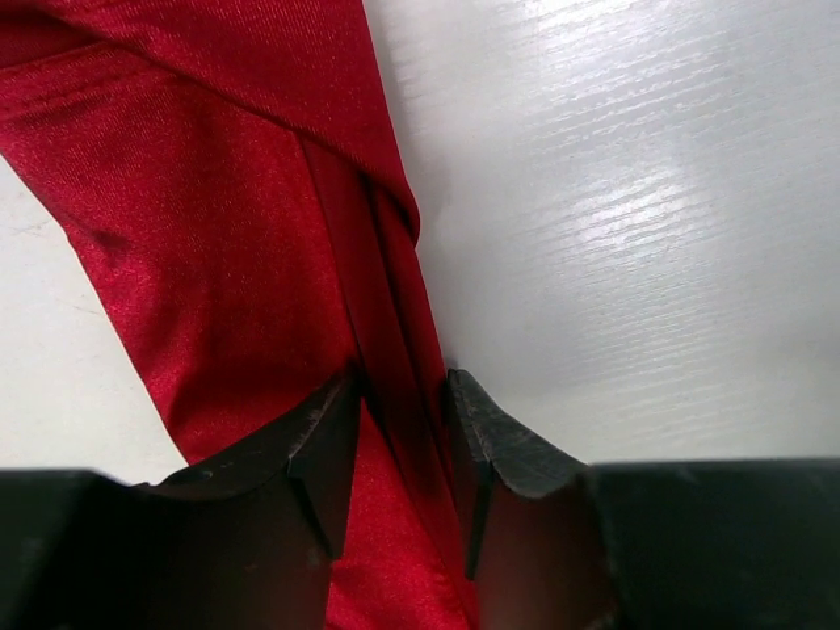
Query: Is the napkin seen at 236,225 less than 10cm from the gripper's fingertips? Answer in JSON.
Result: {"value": true}
